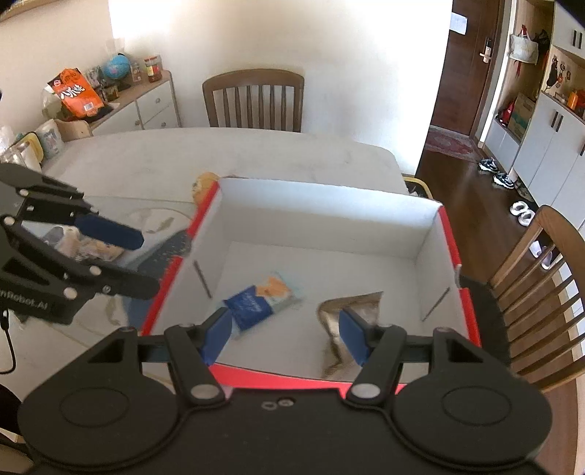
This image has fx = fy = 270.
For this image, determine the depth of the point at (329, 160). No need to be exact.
The camera is 21 inches from the point at (329, 160).
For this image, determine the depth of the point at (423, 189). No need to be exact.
The camera is 49 inches from the point at (423, 189).
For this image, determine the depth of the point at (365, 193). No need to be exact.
The camera is 12 inches from the point at (365, 193).
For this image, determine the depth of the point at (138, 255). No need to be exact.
The camera is 15 inches from the point at (138, 255).
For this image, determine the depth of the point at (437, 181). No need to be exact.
The camera is 71 inches from the point at (437, 181).
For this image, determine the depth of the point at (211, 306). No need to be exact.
The camera is 13 inches from the point at (211, 306).
